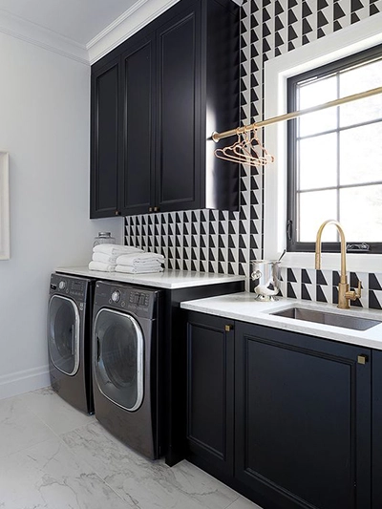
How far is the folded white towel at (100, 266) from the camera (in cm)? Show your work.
Opposite edges: (88, 265), (115, 268)
True span ≈ 18.7 cm
Span in the image = sqrt((115 - 88)^2 + (268 - 265)^2) = 27 px
Focal length ≈ 370 px
Distance = focal length * true span / span in the image = 370 * 18.7 / 27 = 256.3 cm
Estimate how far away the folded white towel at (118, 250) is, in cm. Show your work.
Opposite edges: (93, 247), (143, 252)
True span ≈ 35.4 cm
Span in the image = sqrt((143 - 93)^2 + (252 - 247)^2) = 50 px
Distance = focal length * true span / span in the image = 370 * 35.4 / 50 = 262.0 cm
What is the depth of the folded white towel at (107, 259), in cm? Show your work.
Opposite edges: (91, 256), (116, 260)
True span ≈ 17.1 cm
Span in the image = sqrt((116 - 91)^2 + (260 - 256)^2) = 25 px
Distance = focal length * true span / span in the image = 370 * 17.1 / 25 = 253.1 cm
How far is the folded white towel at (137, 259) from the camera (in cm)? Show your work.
Opposite edges: (116, 259), (164, 257)
True span ≈ 31.5 cm
Span in the image = sqrt((164 - 116)^2 + (259 - 257)^2) = 48 px
Distance = focal length * true span / span in the image = 370 * 31.5 / 48 = 242.8 cm
